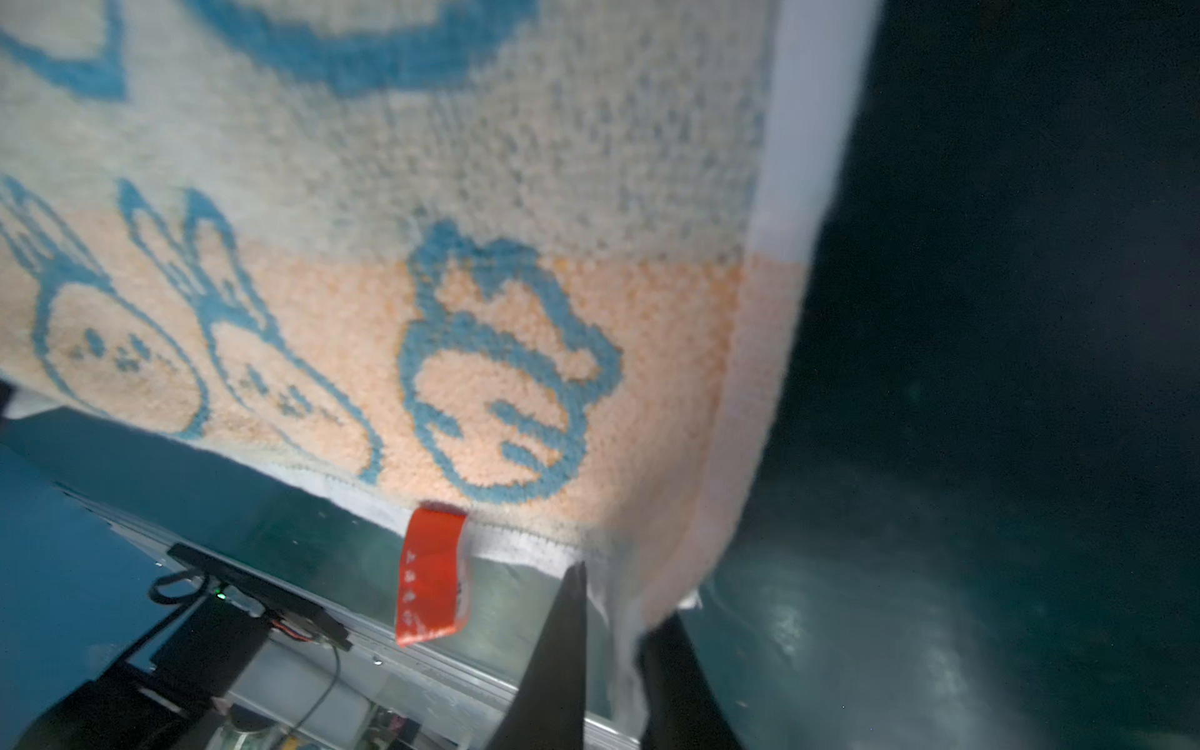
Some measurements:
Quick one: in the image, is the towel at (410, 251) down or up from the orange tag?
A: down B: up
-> B
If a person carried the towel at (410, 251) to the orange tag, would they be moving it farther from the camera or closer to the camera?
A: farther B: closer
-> A
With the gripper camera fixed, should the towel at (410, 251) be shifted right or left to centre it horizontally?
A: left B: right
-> B
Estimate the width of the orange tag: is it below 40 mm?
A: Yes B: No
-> A
